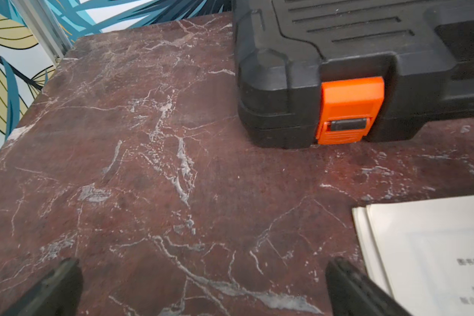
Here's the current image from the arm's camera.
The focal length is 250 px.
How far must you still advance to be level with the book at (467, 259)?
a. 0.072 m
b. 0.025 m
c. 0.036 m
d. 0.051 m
c
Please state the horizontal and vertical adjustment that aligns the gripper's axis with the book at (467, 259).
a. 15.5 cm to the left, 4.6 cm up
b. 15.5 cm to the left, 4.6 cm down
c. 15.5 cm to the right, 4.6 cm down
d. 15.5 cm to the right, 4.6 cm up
c
